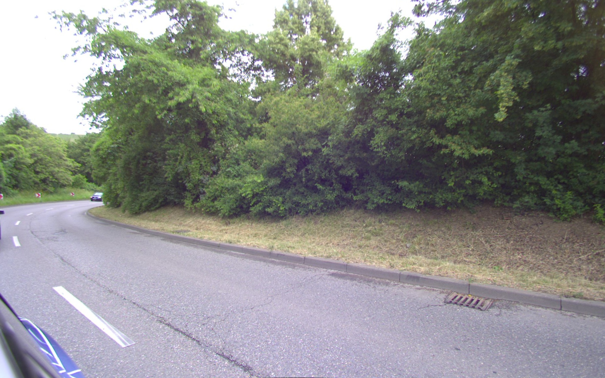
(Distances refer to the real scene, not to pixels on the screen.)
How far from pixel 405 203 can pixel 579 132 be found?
3.62 meters

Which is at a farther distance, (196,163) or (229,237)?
(196,163)

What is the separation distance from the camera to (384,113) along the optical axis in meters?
7.39

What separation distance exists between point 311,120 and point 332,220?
279 cm

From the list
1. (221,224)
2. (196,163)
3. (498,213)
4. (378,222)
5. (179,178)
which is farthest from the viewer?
(179,178)

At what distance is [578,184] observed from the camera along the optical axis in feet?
19.5

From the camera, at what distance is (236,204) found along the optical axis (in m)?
11.4

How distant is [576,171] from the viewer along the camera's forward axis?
6.03 m

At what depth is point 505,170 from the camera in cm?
698

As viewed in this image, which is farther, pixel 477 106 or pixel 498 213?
pixel 498 213

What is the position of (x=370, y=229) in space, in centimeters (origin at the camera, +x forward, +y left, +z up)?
(774, -179, -99)

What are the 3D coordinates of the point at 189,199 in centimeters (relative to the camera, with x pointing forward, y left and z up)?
(1373, 473, -48)

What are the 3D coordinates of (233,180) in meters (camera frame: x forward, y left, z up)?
(12.56, 2.55, 0.29)

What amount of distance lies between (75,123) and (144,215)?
5821mm

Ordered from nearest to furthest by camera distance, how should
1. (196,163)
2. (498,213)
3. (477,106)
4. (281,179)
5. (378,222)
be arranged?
(477,106), (498,213), (378,222), (281,179), (196,163)

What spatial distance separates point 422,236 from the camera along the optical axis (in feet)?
22.3

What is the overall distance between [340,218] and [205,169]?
6876 millimetres

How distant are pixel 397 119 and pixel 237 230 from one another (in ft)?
20.7

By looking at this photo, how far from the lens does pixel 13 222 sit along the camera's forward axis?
57.7 feet

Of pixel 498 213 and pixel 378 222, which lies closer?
pixel 498 213

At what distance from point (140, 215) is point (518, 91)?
18932mm

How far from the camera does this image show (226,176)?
41.6 ft

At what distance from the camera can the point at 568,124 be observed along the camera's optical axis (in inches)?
240
